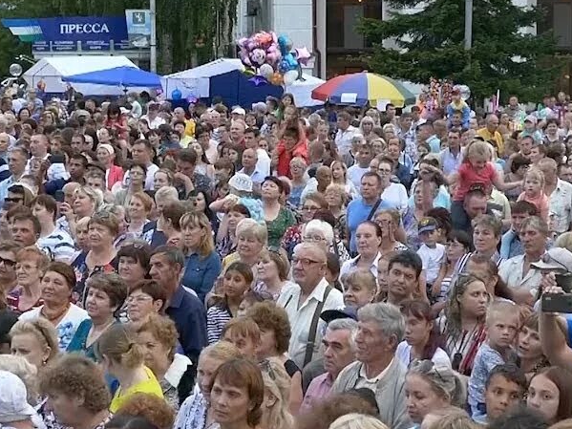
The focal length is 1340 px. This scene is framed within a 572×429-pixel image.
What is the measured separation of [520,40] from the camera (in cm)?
3289

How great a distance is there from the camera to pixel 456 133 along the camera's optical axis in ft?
52.3

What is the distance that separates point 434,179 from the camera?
436 inches

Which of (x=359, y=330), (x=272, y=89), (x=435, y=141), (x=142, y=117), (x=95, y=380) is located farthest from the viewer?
(x=272, y=89)

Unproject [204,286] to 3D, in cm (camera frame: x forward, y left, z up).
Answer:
(897, 54, -48)

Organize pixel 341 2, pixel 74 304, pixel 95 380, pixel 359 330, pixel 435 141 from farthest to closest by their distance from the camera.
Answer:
pixel 341 2
pixel 435 141
pixel 74 304
pixel 359 330
pixel 95 380

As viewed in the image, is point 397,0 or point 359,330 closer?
point 359,330

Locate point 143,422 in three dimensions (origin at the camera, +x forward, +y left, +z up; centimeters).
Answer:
(479, 51, -74)

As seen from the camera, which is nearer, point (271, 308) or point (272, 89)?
point (271, 308)

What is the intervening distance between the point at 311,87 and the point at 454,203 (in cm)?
1604

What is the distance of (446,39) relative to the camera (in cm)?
3331

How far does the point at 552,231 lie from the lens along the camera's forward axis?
35.0ft

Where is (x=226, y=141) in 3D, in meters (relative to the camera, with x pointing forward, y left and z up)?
(16.58, 0.73, 0.90)

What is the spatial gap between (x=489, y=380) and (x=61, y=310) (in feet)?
8.71

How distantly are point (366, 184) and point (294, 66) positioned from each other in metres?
16.8

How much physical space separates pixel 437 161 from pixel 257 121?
10.3 m

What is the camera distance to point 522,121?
23681mm

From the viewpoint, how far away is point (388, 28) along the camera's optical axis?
32794 millimetres

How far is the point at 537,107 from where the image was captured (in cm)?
3429

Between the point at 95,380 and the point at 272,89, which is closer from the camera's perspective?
the point at 95,380

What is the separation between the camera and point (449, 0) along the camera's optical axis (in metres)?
32.7

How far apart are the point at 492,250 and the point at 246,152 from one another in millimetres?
5246

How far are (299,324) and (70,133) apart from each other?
871 cm
